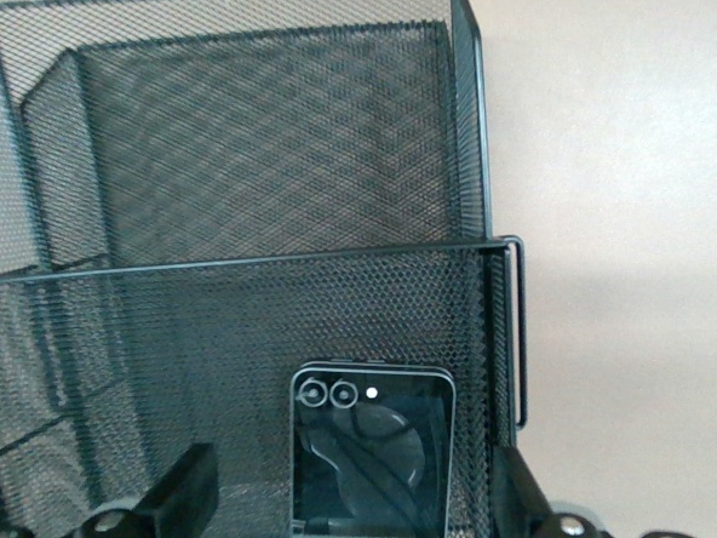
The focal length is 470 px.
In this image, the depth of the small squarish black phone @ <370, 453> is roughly 207mm.
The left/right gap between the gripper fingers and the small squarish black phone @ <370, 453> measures 2mm right.
